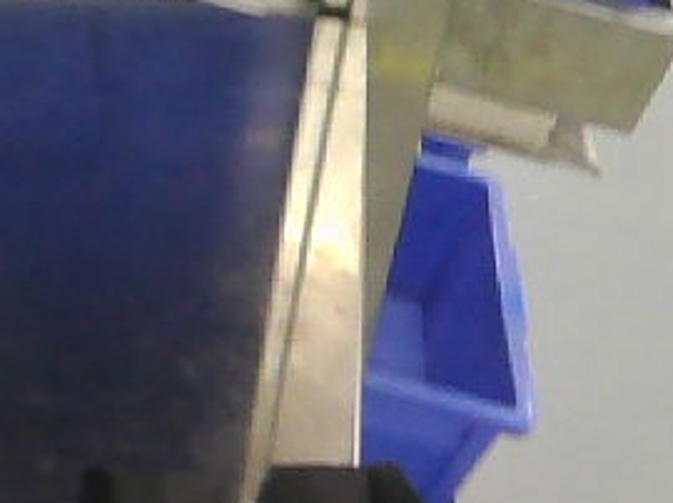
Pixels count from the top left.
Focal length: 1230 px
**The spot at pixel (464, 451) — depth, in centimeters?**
118.0 centimeters

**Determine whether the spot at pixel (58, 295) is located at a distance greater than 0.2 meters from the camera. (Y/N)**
Y

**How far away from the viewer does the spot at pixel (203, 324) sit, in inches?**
15.9 inches

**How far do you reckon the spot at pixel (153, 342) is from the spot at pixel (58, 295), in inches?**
1.4 inches

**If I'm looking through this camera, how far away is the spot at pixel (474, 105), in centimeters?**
69.1 centimeters

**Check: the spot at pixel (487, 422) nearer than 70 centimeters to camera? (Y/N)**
N

